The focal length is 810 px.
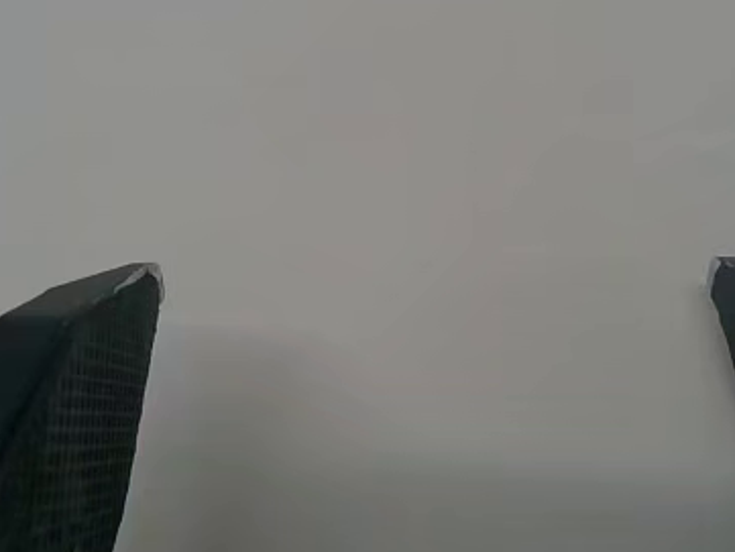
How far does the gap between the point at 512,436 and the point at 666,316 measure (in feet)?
0.085

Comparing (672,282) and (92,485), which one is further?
(672,282)

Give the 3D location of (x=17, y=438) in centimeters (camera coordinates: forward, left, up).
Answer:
(6.4, 2.7, -1.3)

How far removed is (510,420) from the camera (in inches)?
3.86

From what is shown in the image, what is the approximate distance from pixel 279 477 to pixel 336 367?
1.6 centimetres

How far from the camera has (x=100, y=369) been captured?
0.262 ft

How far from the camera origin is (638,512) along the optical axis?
0.089 metres

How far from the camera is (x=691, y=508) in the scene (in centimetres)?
8.8

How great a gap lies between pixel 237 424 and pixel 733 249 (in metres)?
0.069

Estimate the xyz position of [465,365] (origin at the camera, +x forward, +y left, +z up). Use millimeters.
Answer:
(103, -12, -11)

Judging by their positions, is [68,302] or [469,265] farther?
[469,265]

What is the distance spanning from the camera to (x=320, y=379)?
0.342 feet

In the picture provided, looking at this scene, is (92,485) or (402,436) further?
(402,436)

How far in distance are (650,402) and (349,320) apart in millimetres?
39

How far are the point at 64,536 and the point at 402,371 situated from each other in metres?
0.046

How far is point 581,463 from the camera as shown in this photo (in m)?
0.093

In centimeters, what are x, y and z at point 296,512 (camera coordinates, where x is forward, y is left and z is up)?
(9.2, 0.8, -2.6)

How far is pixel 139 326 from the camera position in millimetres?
91

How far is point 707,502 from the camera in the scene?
8.8 centimetres

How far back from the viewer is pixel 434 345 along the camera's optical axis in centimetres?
10.6
